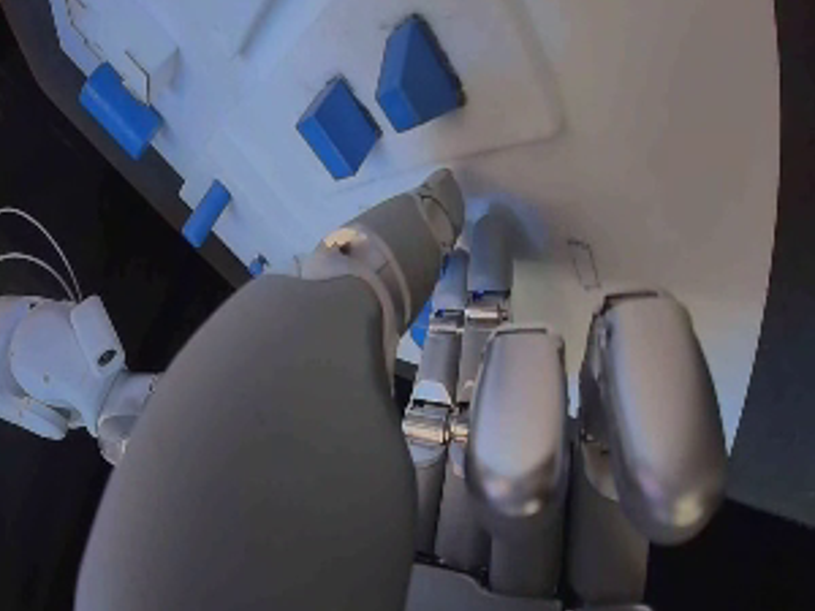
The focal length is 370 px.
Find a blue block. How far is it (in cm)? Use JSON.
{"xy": [419, 85], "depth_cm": 7.5}
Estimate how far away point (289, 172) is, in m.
0.175
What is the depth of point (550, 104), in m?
0.072
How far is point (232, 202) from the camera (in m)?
0.249
